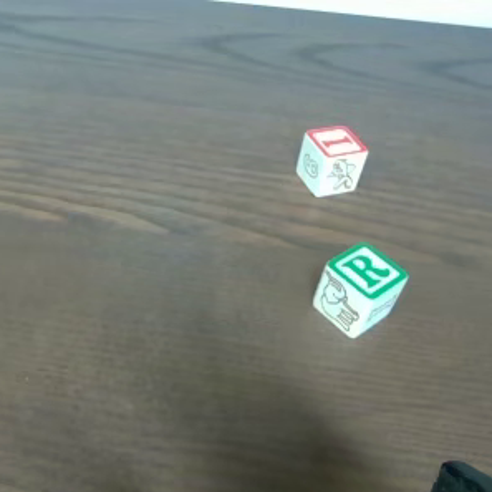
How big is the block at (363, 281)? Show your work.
Actual span: about 4.1 cm
Edges: (330, 320), (385, 257)
Span in the image = sqrt((385 - 330)^2 + (320 - 257)^2) = 84 px
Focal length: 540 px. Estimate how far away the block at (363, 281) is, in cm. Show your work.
Distance from the camera = focal length * actual span / span in the image = 540 * 4.1 / 84 = 26.4 cm
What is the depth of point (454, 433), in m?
0.242
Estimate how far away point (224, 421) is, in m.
0.241
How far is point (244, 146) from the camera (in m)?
0.377
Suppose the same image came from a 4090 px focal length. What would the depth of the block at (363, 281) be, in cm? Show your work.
Distance from the camera = focal length * actual span / span in the image = 4090 * 4.1 / 84 = 199.6 cm
